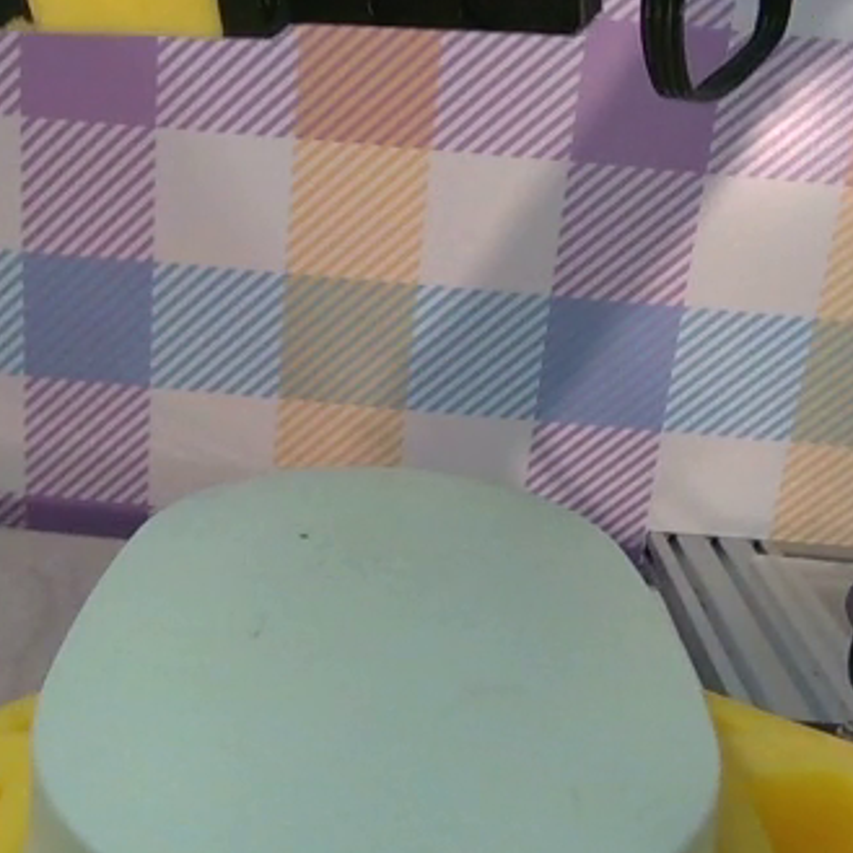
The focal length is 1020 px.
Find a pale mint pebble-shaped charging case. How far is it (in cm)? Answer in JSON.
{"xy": [372, 716], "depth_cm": 6.0}
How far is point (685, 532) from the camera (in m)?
0.719
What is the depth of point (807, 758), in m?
0.070
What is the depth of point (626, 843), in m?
0.053
